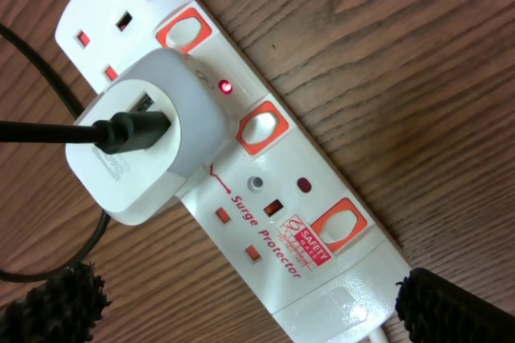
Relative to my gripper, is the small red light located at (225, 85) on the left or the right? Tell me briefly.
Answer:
For the small red light located at (225, 85), it's left.
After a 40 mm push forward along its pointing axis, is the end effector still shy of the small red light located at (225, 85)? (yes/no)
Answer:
yes
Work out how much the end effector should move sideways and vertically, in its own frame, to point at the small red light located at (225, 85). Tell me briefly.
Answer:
Go 14 mm to the left and 49 mm up.
